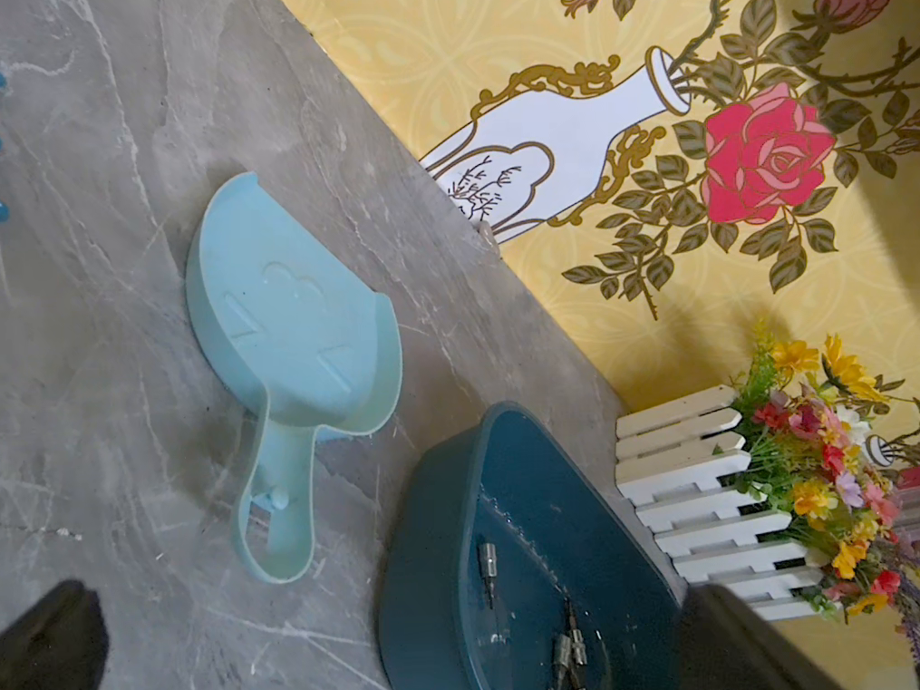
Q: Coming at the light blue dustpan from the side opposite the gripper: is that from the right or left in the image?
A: Left
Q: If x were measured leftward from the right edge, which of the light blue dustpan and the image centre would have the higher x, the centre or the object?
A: The object
